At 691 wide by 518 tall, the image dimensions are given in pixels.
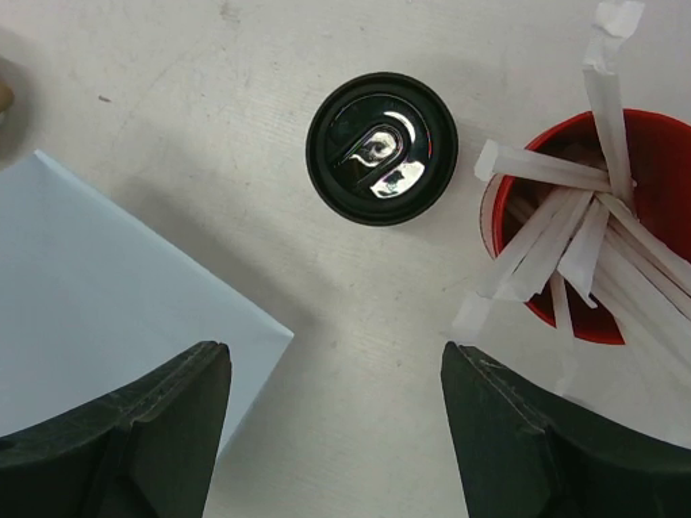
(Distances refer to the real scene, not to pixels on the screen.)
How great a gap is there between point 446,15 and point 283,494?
1.319 feet

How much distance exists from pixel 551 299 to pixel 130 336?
0.768 feet

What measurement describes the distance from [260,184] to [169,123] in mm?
93

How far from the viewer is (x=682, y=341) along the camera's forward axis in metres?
0.199

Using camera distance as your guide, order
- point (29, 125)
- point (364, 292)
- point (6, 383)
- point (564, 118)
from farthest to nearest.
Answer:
point (29, 125) → point (364, 292) → point (564, 118) → point (6, 383)

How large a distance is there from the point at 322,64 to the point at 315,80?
0.013 meters

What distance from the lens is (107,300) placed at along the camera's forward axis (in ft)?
1.042

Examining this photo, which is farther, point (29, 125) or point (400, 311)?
point (29, 125)

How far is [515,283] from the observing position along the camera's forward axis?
0.682 feet

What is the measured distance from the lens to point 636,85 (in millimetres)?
365

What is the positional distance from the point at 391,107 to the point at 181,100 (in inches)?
8.27

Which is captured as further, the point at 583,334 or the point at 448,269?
the point at 448,269

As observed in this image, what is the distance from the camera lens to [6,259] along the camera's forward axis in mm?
304

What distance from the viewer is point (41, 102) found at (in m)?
0.455

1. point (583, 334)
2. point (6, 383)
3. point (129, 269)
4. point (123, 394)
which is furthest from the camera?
point (129, 269)

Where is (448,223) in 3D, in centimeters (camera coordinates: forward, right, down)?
(39.9, 7.7, -2.6)

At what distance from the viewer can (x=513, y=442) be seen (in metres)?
0.090

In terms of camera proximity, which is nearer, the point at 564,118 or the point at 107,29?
the point at 564,118

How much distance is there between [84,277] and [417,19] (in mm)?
289

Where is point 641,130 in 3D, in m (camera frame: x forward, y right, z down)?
(0.241, 0.134, -0.058)

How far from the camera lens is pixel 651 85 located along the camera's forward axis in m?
0.363

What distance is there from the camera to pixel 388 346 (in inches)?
16.44

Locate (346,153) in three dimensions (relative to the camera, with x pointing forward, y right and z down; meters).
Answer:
(0.304, 0.001, -0.060)
